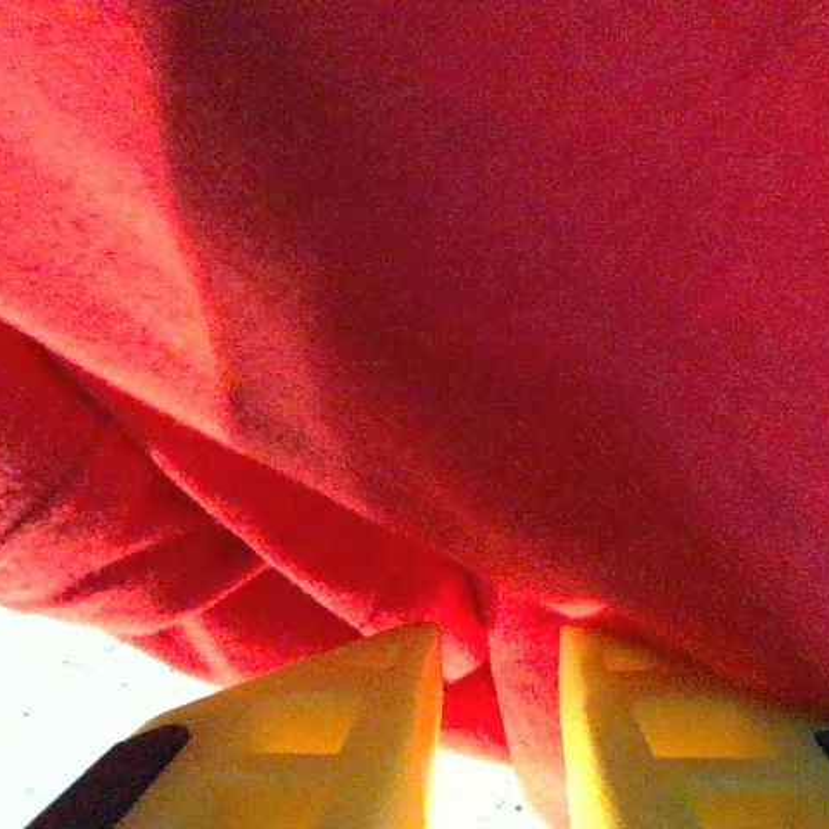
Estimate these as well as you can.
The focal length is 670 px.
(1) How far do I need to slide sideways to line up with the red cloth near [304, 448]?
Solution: 0.9in to the left
